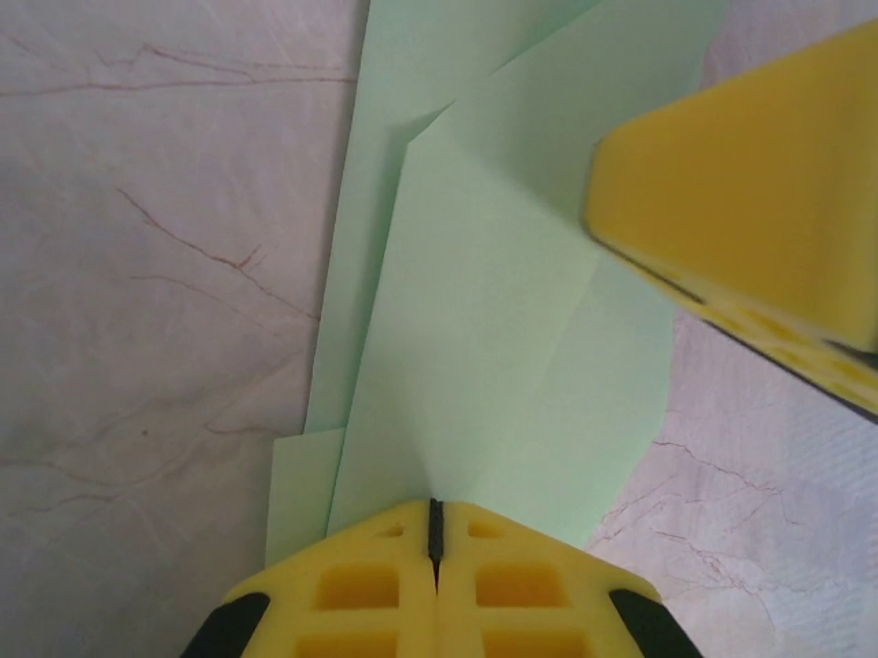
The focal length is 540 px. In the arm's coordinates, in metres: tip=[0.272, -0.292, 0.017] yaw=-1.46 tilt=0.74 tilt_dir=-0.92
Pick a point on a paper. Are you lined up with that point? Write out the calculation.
Paper: pixel (494, 343)
Going straight down, the gripper lands at: (423, 527)
Offset right in the picture ≈ 0.016 m
Offset up in the picture ≈ 0.031 m
Picture right, in the arm's axes = (cos(yaw), sin(yaw)) = (cos(-1.46), sin(-1.46)) = (0.111, -0.994)
Picture up, in the arm's axes = (-sin(yaw), cos(yaw)) = (0.994, 0.111)
Move = offset right · picture right + offset up · picture up = 0.016 · (0.111, -0.994) + 0.031 · (0.994, 0.111) = (0.033, -0.012) m
New position = tip + move = (0.272, -0.292) + (0.033, -0.012) = (0.305, -0.304) m
Length of the move = √(0.033² + (-0.012)²) = 0.035 m
Lined up (within 0.02 m)? 0.035 ≥ 0.02, so no
